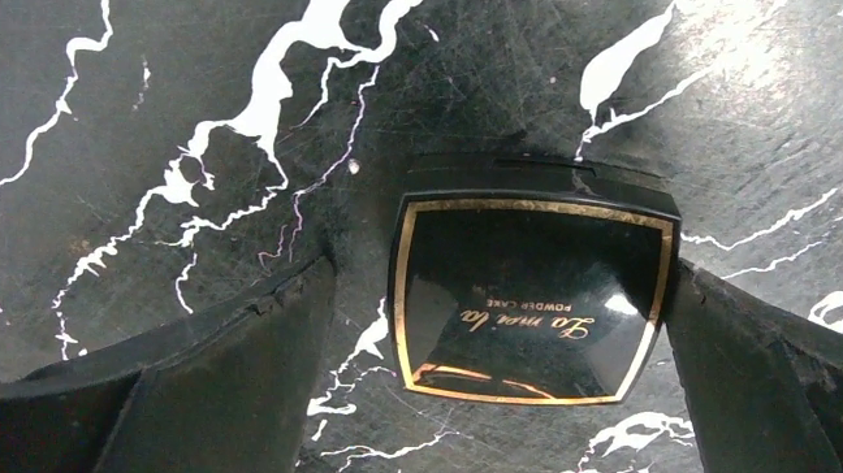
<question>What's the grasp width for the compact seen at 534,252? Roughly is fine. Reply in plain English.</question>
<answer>The width of the compact seen at 534,252 is 7 cm.</answer>
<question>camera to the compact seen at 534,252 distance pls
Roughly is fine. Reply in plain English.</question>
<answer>The estimated depth of the compact seen at 534,252 from the camera is 13 cm.</answer>
